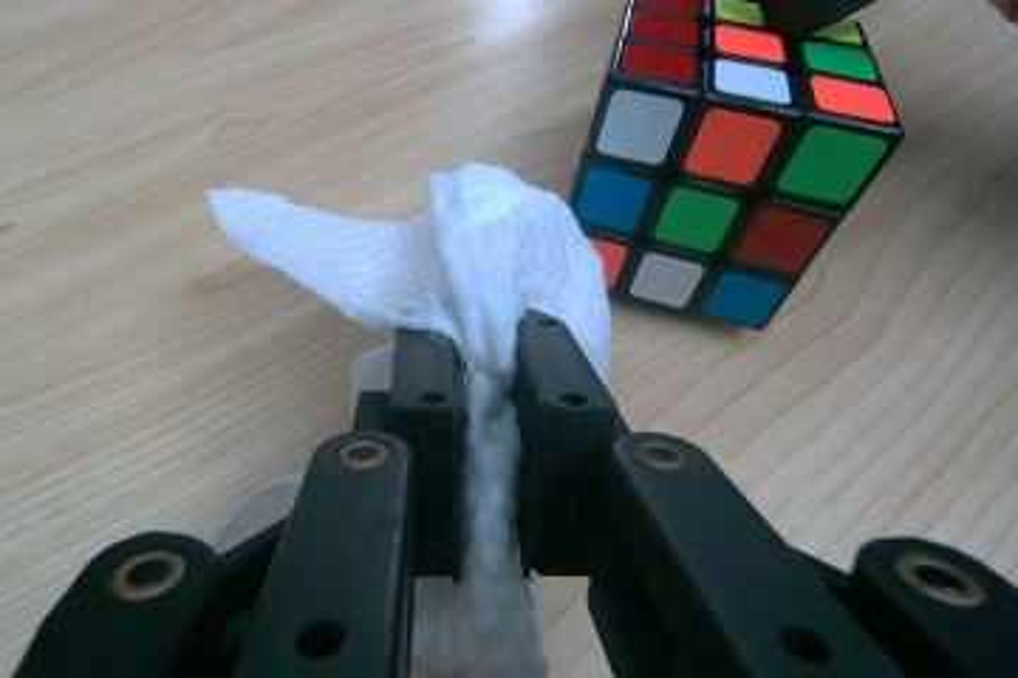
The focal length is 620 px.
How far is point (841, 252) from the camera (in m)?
0.179
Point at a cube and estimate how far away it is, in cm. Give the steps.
Position in the image: (745, 131)
Endpoints: (594, 120), (862, 194)
Size in the image = √((862 − 594)² + (194 − 120)²) = 278 px
Physical size ≈ 5.5 cm
Distance = focal length × physical size / size in the image = 620 × 5.5 / 278 = 12.3 cm
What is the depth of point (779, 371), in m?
0.156
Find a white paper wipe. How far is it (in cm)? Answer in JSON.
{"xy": [445, 272], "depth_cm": 10.8}
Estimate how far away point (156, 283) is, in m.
0.168
